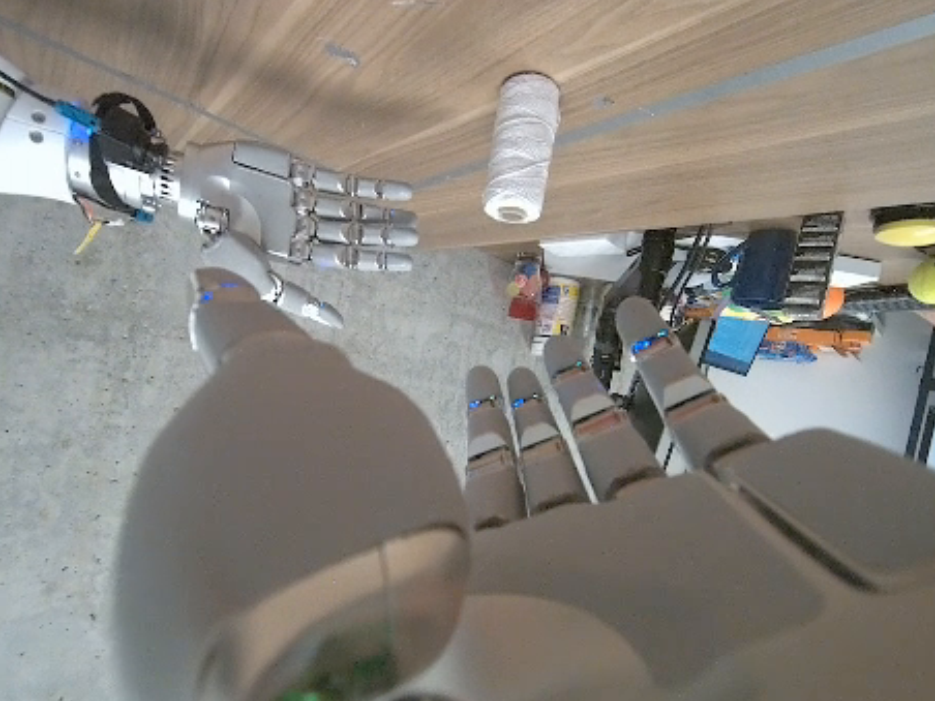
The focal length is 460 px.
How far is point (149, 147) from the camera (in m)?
0.33
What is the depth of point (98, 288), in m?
0.71
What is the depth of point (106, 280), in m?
0.71
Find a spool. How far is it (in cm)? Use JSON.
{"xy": [530, 94], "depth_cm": 36.8}
